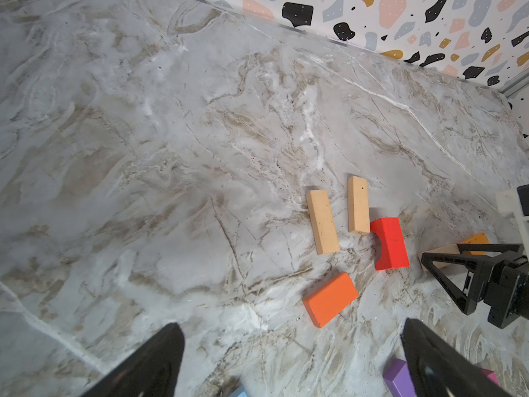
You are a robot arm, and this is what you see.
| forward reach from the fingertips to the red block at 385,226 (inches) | 7.3 |
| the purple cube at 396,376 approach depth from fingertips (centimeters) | 8.1 |
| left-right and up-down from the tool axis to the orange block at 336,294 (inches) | 1.9 to the right, 4.2 down |
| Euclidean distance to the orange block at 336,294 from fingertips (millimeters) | 171 |
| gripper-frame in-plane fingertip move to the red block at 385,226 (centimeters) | 11.9 to the right, 6.2 down |
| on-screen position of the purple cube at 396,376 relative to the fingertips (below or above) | below |
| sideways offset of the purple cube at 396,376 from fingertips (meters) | 0.114 to the right |
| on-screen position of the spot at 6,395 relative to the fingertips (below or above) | below |
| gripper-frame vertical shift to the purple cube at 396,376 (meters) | 0.179 down |
